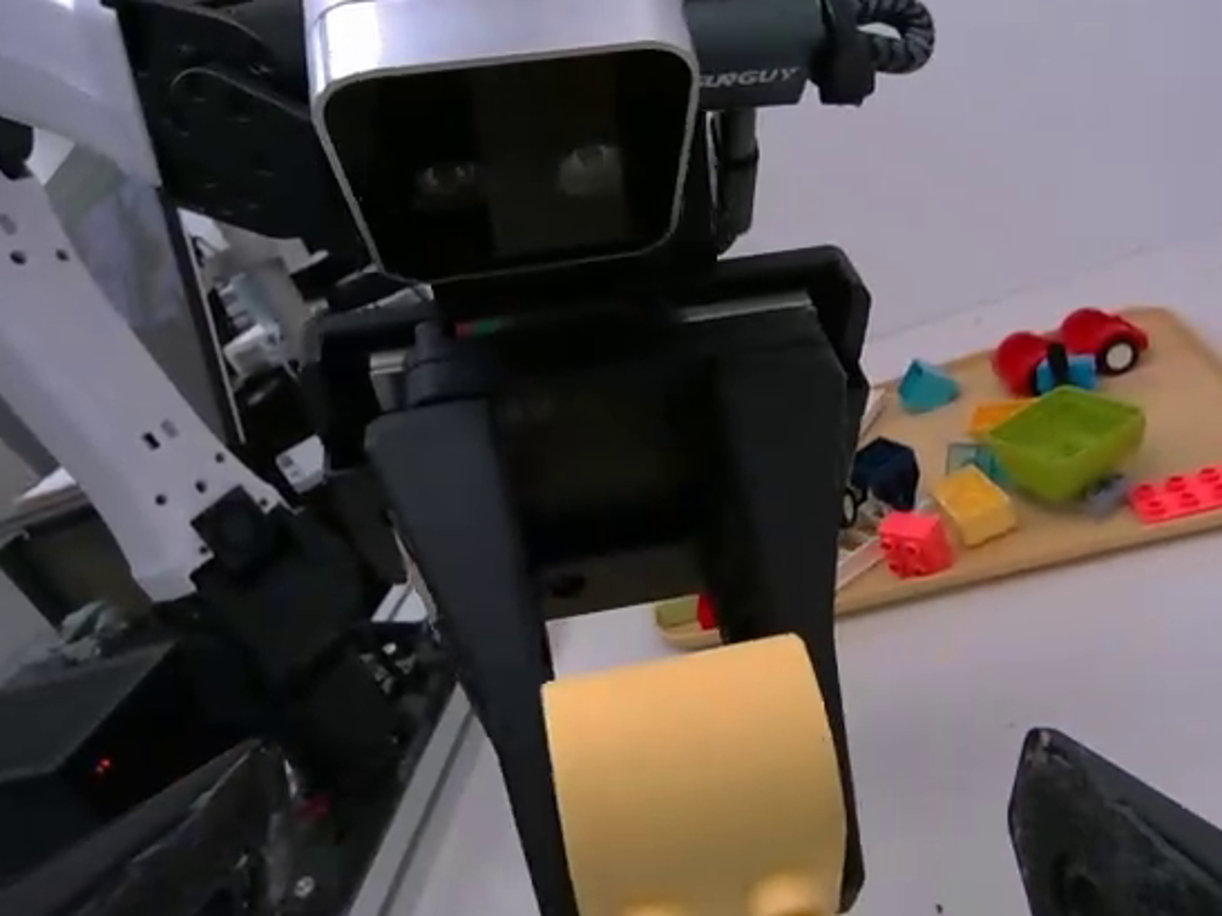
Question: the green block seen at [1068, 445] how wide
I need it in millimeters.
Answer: ~78 mm

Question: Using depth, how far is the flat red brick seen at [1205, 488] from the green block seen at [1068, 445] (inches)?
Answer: ~2.9 in

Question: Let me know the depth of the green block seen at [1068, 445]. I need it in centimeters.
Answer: ~50.9 cm

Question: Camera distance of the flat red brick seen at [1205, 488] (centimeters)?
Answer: ~45.8 cm

